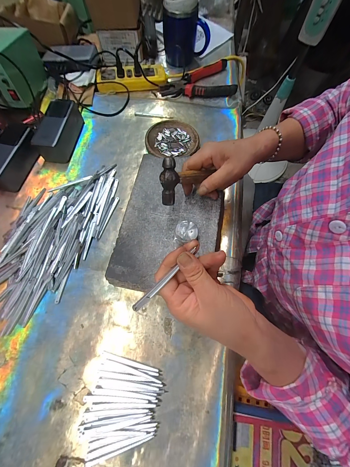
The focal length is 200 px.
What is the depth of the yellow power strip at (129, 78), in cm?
51.2
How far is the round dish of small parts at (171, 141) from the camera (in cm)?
44.4
